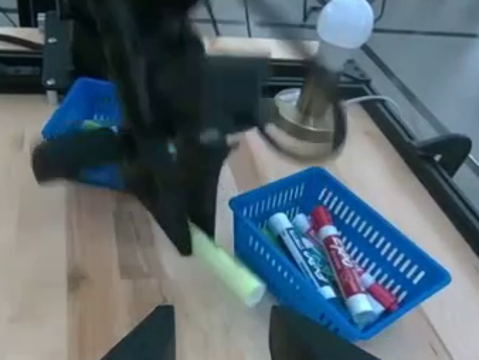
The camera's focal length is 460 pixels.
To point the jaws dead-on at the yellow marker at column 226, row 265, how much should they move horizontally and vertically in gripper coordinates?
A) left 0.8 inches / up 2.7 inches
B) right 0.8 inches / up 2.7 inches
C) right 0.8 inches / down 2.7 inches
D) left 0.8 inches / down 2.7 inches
C
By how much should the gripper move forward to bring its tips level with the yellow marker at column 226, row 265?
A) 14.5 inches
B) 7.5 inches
B
